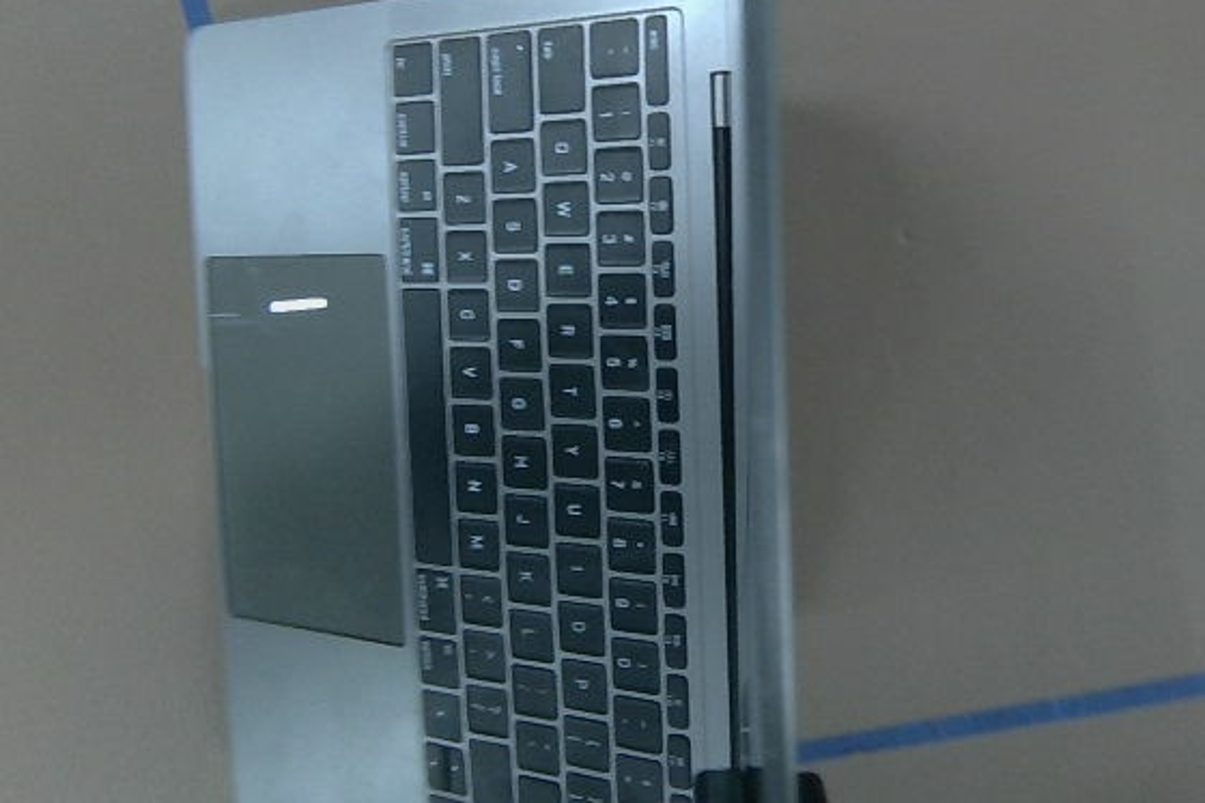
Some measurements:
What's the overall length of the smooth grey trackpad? Roughly 4.6 inches.
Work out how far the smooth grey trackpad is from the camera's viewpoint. Roughly 12.2 inches.
